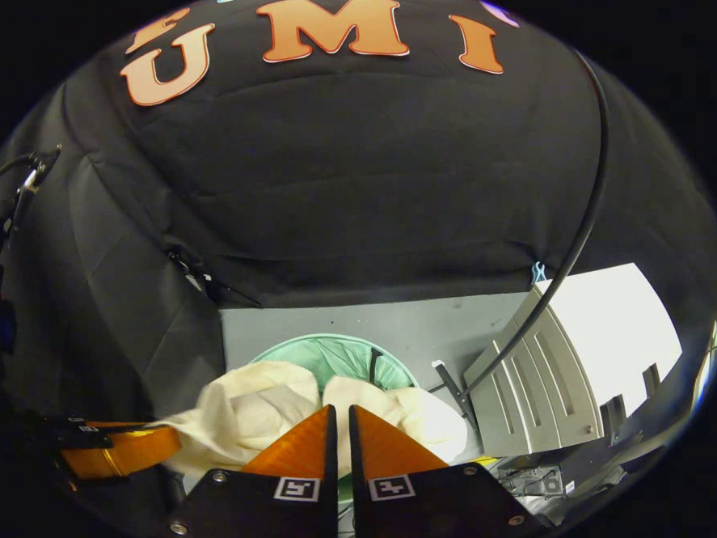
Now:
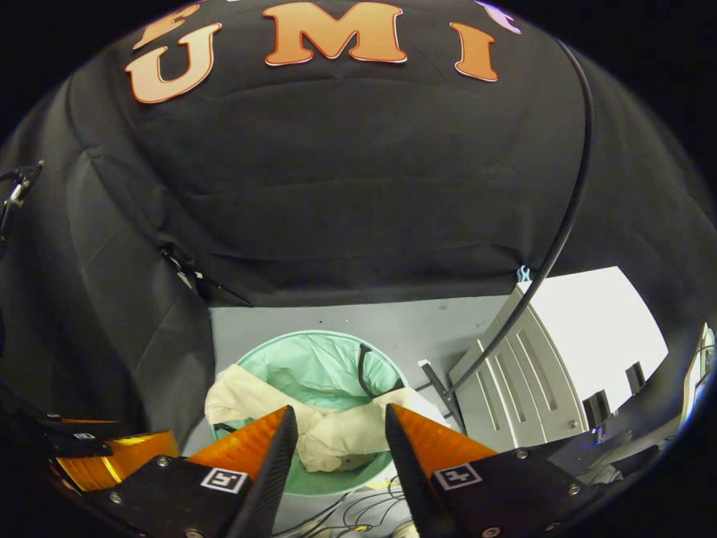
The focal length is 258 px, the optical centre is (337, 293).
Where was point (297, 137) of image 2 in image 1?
[301, 134]
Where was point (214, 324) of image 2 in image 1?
[224, 325]
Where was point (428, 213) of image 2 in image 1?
[440, 210]
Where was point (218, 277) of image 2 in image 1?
[227, 279]
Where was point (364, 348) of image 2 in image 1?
[375, 352]
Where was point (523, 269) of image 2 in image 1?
[538, 265]
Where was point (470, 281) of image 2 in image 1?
[484, 279]
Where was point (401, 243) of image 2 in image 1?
[413, 241]
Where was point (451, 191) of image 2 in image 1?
[462, 186]
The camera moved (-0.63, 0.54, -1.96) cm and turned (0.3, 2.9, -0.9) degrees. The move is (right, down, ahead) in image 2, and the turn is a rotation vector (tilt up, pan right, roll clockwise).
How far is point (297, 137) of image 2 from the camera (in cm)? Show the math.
Match in image 1: (301, 134)
Lens distortion: too large to triangulate
Estimated depth ≈ 53.5 cm
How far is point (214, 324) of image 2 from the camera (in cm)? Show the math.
Match in image 1: (224, 325)
Lens distortion: too large to triangulate
Estimated depth ≈ 100.6 cm
